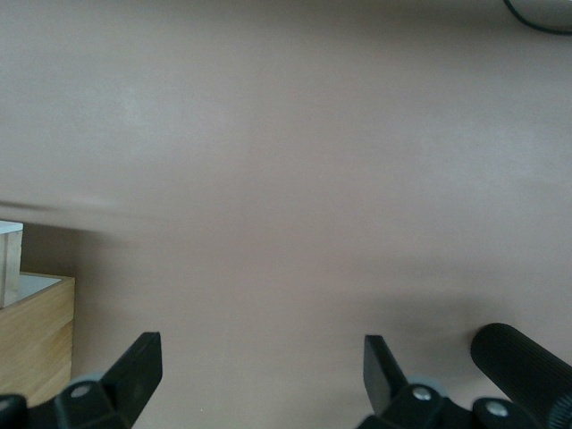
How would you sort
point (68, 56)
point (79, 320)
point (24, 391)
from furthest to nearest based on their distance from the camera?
point (79, 320) → point (68, 56) → point (24, 391)

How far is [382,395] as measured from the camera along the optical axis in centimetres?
11.9

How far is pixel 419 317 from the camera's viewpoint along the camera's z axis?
591mm

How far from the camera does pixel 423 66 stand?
0.537 metres

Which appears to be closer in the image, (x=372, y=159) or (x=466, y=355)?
(x=372, y=159)

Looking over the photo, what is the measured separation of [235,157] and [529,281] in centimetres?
53.8

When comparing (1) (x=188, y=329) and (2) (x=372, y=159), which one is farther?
(1) (x=188, y=329)

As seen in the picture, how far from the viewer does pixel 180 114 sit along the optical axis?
54.3 centimetres

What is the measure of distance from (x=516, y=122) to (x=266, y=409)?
0.642 m

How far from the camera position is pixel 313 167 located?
555 mm

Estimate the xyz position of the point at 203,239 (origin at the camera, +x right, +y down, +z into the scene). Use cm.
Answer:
(-14.0, 3.8, 57.0)

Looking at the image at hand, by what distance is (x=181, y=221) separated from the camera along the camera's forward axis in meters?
0.566

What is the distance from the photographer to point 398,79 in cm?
53.9

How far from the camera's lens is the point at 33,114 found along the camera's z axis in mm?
543

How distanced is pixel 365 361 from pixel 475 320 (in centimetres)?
54.5

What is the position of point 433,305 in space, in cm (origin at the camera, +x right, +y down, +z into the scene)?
(24.7, 15.3, 58.8)

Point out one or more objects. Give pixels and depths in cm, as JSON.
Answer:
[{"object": "black ribbed cylinder", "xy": [526, 366], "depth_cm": 48.4}]

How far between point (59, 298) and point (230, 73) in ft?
1.459
